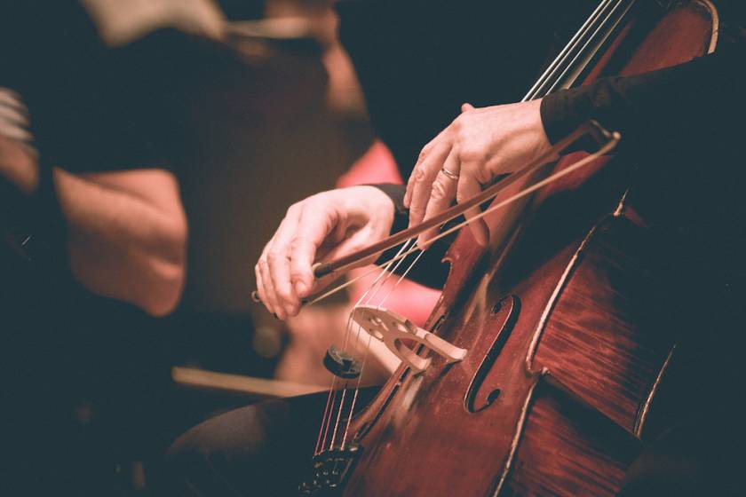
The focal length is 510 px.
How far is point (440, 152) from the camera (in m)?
0.614
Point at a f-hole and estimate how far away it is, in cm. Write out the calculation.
Location: (493, 354)
Endpoints: (472, 412), (513, 295)
Span in the image = √((513 − 472)² + (412 − 295)²) = 124 px
Physical span ≈ 13.0 cm
Depth = focal length × physical span / span in the image = 510 × 13.0 / 124 = 53.5 cm
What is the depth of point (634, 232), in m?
0.511
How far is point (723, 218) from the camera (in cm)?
53.1
